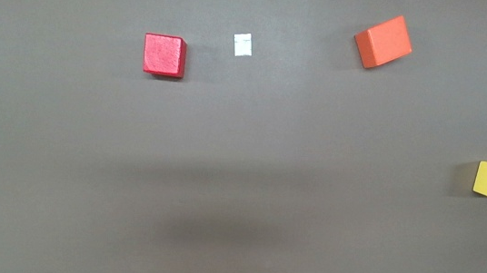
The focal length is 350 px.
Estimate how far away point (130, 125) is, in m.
0.54
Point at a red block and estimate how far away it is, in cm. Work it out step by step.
Pixel: (164, 51)
Edge pixels: (144, 53), (185, 58)
Apparent size = √((185 − 144)² + (58 − 53)²) = 41 px
Physical size ≈ 5.6 cm
Depth = focal length × physical size / apparent size = 350 × 5.6 / 41 = 47.8 cm
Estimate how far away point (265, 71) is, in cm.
51.6
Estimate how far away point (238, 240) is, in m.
0.58
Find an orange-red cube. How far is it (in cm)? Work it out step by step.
Pixel: (382, 43)
Edge pixels: (377, 24), (390, 60)
Apparent size = √((390 − 377)² + (60 − 24)²) = 38 px
Physical size ≈ 5.0 cm
Depth = focal length × physical size / apparent size = 350 × 5.0 / 38 = 46.1 cm
